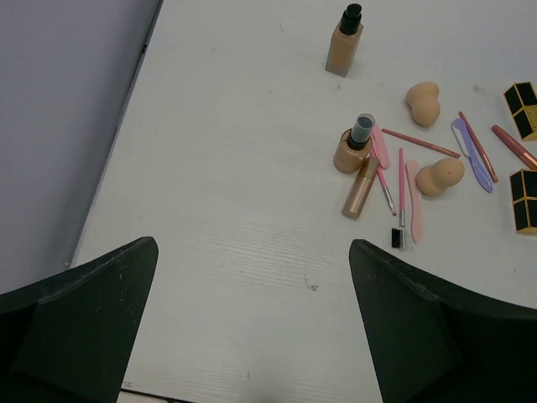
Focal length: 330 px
Would the NumPy slice img[:, :img.shape[1] // 2] include the rose-gold tube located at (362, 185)?
=> No
From the camera's view, which way would the rose-gold tube have to be slid to move it toward the gripper, right or left?
=> Left
